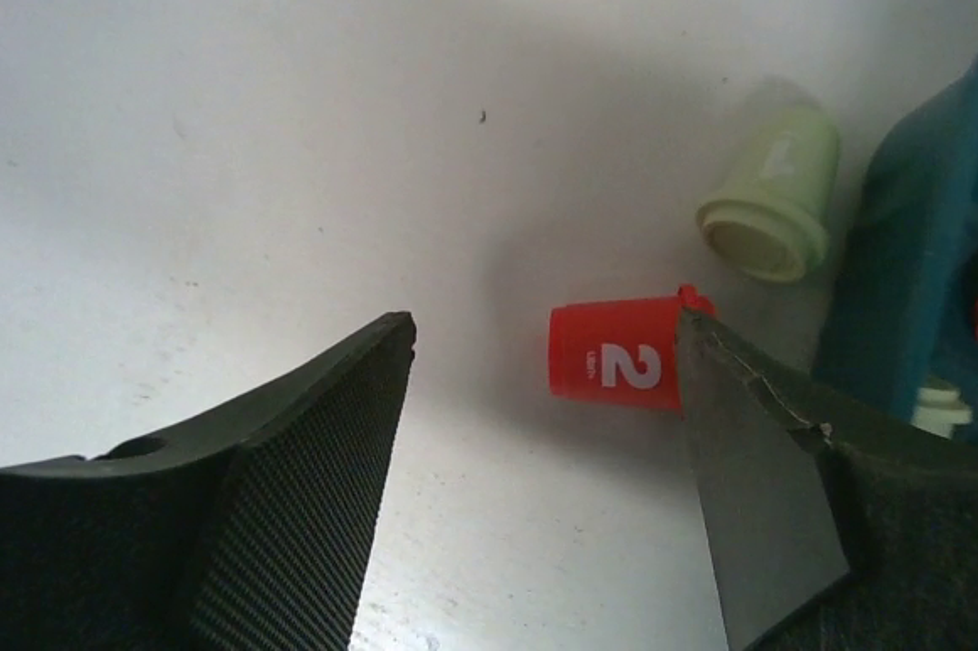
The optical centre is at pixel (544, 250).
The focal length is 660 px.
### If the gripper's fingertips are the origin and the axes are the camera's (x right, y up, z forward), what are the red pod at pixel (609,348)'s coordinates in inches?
(0.9, -0.3, 0.7)

